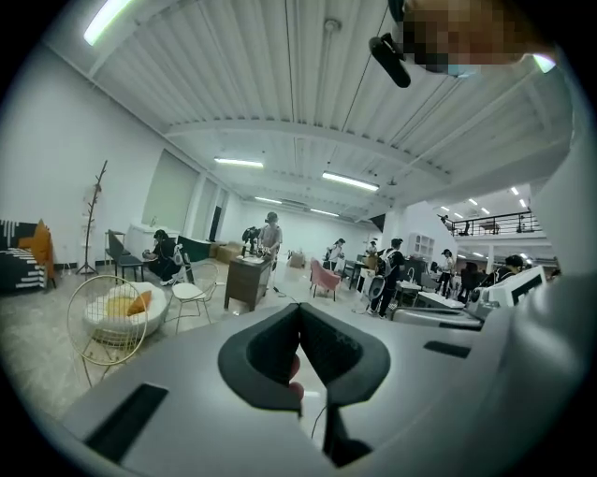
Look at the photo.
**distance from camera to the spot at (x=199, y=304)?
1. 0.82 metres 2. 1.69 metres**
2

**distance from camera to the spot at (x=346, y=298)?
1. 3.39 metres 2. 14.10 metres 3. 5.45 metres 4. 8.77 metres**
1

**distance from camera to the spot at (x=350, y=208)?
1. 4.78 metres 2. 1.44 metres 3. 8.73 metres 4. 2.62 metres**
1

